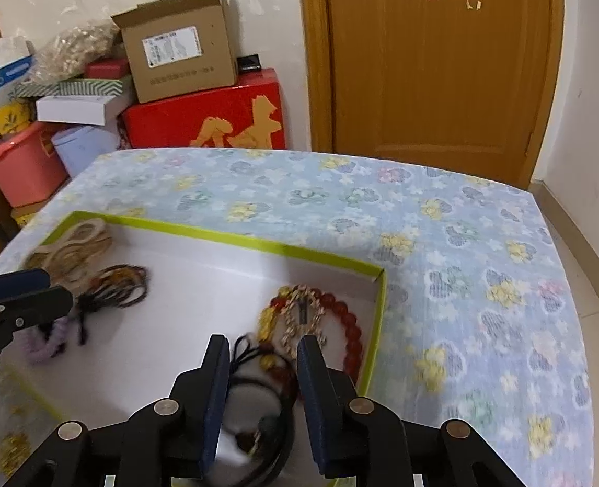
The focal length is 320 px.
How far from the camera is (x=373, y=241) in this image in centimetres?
24.8

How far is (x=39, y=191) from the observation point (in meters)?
0.648

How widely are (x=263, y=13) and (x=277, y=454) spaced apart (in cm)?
90.9

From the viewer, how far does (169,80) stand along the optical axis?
0.647 meters

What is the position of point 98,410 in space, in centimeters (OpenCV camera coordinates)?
(-12.0, 10.1, 14.7)

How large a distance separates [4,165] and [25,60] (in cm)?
33.3

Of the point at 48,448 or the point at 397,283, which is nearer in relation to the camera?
the point at 48,448

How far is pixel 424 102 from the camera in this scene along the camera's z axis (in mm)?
860

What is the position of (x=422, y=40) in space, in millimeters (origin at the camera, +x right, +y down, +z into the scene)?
(358, -569, 723)

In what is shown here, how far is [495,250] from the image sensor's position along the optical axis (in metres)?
0.236

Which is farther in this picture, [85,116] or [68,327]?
[85,116]

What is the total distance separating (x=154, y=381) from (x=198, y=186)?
0.209m

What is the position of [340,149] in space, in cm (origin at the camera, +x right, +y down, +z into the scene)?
(13.1, -29.1, 96.2)

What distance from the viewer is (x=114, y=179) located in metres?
0.351

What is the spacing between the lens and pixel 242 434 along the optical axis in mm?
135

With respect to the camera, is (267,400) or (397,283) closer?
(267,400)

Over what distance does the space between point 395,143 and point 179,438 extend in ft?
3.353

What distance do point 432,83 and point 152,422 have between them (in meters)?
1.016

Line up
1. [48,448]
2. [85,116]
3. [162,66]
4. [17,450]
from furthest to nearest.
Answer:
1. [162,66]
2. [85,116]
3. [17,450]
4. [48,448]

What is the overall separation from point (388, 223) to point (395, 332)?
10.4cm

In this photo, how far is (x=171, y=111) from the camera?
68.6 centimetres

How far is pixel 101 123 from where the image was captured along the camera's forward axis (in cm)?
58.2

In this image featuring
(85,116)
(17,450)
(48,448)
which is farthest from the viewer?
(85,116)
